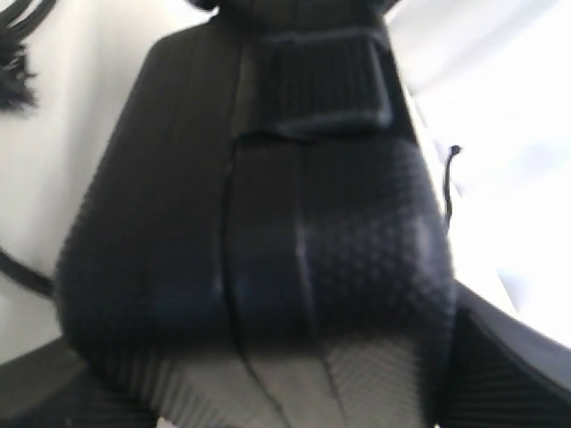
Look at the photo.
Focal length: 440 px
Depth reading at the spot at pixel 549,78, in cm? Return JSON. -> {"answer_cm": 53.6}
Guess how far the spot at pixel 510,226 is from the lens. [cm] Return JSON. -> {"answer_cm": 54.9}
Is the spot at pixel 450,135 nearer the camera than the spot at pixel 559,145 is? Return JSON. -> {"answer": false}
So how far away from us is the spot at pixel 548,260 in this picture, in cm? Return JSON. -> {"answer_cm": 52.0}
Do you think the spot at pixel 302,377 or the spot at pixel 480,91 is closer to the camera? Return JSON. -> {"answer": "spot at pixel 302,377"}
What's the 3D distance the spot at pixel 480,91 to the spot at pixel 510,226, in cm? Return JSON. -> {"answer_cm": 18.6}
